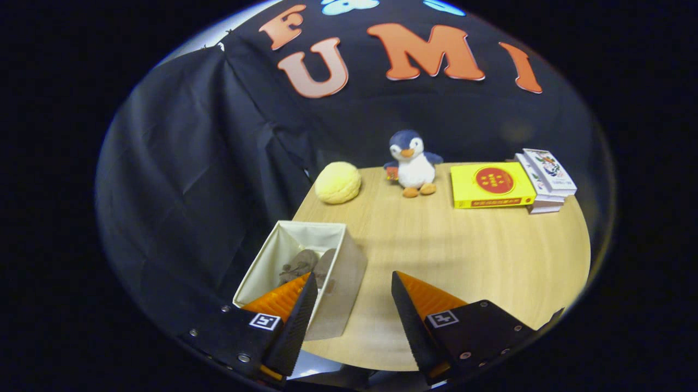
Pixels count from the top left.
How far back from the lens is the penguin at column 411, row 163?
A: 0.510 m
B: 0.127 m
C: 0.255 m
A
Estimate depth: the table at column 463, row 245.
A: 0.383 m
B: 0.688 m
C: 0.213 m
A
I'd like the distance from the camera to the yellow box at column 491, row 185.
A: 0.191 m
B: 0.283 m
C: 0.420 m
C
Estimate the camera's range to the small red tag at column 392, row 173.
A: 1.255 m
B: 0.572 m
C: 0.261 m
B
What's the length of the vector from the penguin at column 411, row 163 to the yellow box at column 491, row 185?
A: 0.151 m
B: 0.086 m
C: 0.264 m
C
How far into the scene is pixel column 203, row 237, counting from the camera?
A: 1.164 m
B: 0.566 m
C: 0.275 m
B
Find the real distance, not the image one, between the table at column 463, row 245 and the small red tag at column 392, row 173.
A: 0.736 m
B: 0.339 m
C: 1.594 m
B
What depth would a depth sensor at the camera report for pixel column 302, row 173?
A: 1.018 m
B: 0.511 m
A
